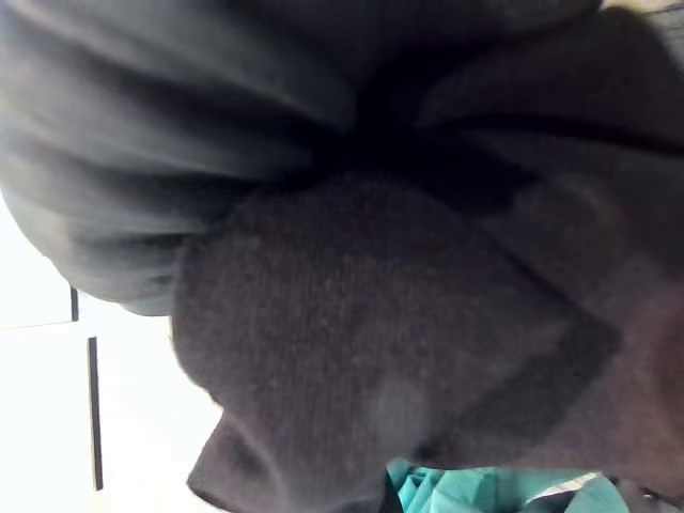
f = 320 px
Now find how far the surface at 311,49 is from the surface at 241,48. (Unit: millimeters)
9 millimeters
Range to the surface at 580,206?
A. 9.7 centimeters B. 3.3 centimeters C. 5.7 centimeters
C. 5.7 centimeters
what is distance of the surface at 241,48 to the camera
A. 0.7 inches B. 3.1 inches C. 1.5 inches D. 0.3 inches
C. 1.5 inches
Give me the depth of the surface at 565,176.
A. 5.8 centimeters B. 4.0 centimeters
A. 5.8 centimeters
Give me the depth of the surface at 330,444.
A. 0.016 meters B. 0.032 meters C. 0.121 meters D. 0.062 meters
D. 0.062 meters
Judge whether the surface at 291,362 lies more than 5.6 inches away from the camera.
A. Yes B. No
B. No
